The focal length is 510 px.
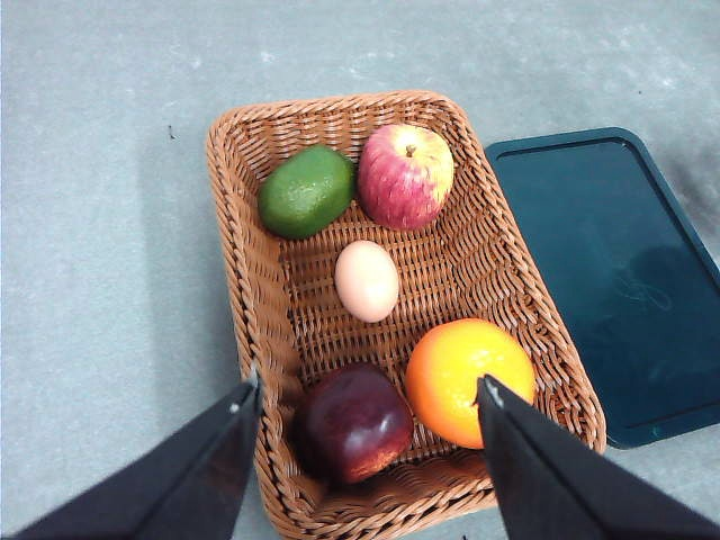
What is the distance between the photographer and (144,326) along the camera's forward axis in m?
0.359

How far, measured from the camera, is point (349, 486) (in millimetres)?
310

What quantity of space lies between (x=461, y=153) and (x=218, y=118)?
18.2 centimetres

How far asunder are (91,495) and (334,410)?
206 mm

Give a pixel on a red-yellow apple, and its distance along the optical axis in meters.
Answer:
(406, 176), 0.349 meters

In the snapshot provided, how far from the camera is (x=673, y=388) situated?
0.380 m

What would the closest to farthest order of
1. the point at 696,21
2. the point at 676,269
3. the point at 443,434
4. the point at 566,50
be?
1. the point at 443,434
2. the point at 676,269
3. the point at 566,50
4. the point at 696,21

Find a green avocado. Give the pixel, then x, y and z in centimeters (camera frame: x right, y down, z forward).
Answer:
(306, 190), at (-4.7, -5.4, 35.2)

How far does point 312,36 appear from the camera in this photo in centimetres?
51.8

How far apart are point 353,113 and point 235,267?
16.0cm

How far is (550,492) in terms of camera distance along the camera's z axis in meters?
0.085

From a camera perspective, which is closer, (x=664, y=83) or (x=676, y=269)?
(x=676, y=269)

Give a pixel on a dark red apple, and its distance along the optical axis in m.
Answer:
(351,422), 0.275 m

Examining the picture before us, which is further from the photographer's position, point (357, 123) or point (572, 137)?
point (572, 137)

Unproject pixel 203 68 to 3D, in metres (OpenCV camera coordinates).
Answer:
(-0.161, -0.189, 0.481)

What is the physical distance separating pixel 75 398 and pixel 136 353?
44 mm

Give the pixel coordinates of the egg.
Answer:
[368,280]

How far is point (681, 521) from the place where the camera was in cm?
7.0

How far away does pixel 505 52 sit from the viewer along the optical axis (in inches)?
21.38

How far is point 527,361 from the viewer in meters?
0.308

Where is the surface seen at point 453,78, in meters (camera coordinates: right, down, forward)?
(0.080, -0.192, 0.515)
